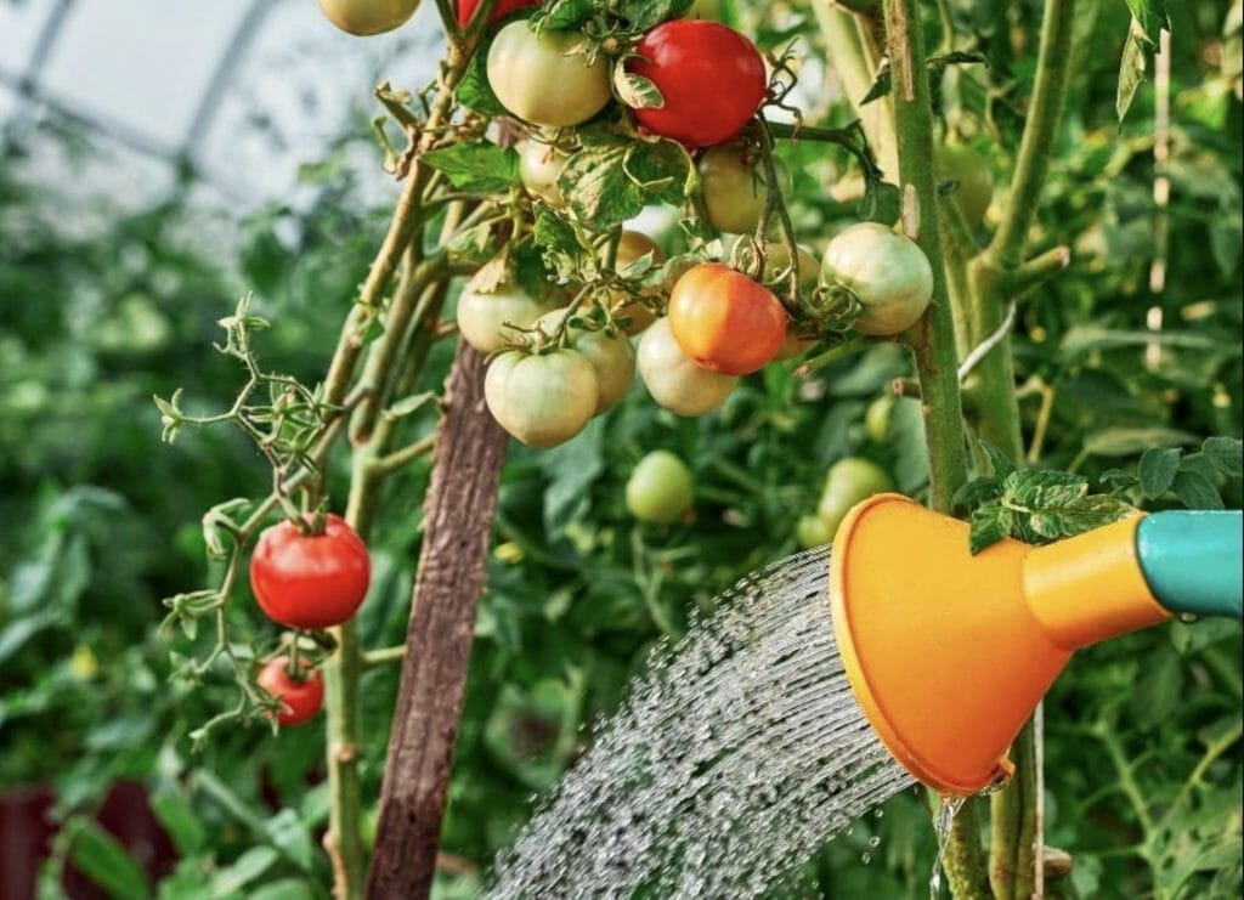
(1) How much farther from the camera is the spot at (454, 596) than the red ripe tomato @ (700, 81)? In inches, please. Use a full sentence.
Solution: Measured from the camera, the spot at (454, 596) sits behind the red ripe tomato @ (700, 81) by 12 inches.
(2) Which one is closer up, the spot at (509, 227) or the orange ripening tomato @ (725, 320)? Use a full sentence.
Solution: Comparing the spot at (509, 227) and the orange ripening tomato @ (725, 320), the smaller distance from the camera belongs to the orange ripening tomato @ (725, 320).
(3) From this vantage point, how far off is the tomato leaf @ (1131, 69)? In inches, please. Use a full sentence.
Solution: From the viewpoint of this photo, the tomato leaf @ (1131, 69) is 44 inches away.
